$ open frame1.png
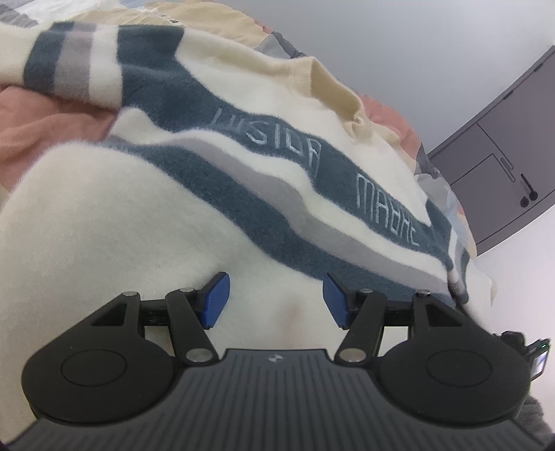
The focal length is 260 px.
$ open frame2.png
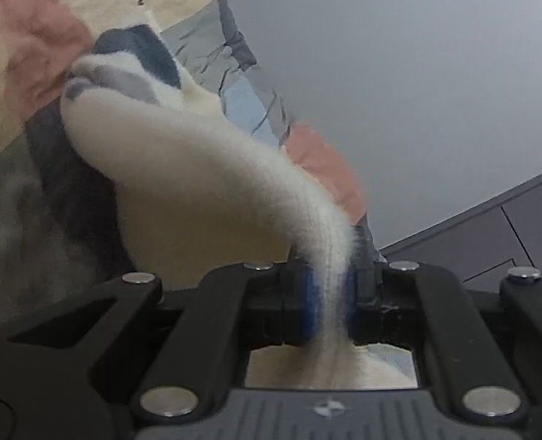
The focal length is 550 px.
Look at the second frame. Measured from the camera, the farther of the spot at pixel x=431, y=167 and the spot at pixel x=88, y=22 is the spot at pixel x=431, y=167.
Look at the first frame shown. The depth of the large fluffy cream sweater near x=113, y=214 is 11.6 centimetres.
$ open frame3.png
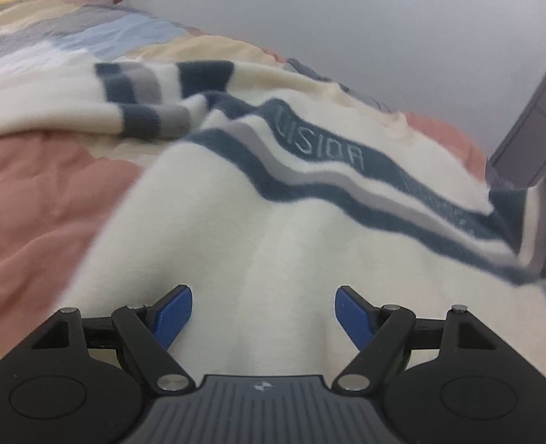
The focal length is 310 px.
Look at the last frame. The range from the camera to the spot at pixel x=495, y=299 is 25.5 centimetres.
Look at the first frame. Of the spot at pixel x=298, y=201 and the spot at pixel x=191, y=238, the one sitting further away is the spot at pixel x=298, y=201.
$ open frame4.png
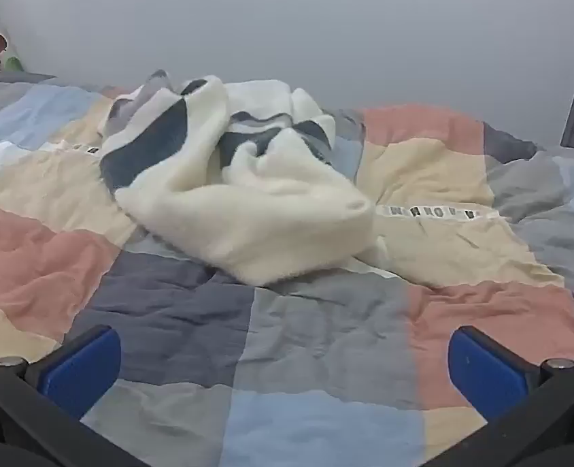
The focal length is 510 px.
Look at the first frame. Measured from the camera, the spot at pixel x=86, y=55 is 16.4 centimetres away.
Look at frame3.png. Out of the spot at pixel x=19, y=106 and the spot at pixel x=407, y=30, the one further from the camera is the spot at pixel x=407, y=30.
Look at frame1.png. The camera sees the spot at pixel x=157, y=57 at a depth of 22.9 centimetres.
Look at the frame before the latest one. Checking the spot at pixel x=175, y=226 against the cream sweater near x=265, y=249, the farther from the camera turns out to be the cream sweater near x=265, y=249.
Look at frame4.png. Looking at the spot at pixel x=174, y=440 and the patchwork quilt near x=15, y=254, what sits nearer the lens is the spot at pixel x=174, y=440.
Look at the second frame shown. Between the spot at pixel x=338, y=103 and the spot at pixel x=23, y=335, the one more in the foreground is the spot at pixel x=23, y=335.
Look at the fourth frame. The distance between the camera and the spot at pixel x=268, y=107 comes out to 82.6 centimetres.
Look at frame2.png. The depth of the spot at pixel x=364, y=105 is 204.8 centimetres.
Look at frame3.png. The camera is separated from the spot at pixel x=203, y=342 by 15.7 centimetres.
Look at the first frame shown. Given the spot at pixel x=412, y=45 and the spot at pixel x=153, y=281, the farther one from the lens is the spot at pixel x=412, y=45.
